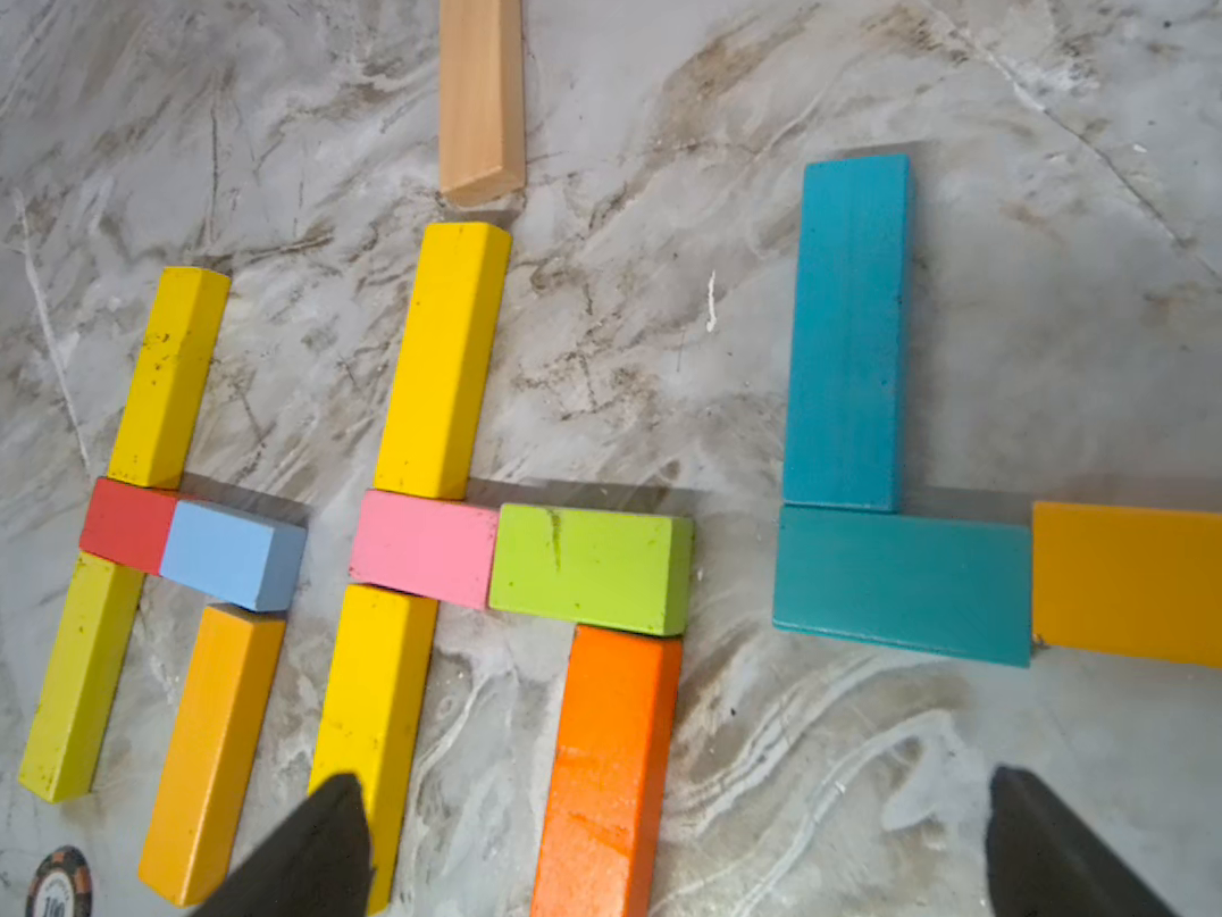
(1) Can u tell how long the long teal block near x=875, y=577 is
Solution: 58 millimeters.
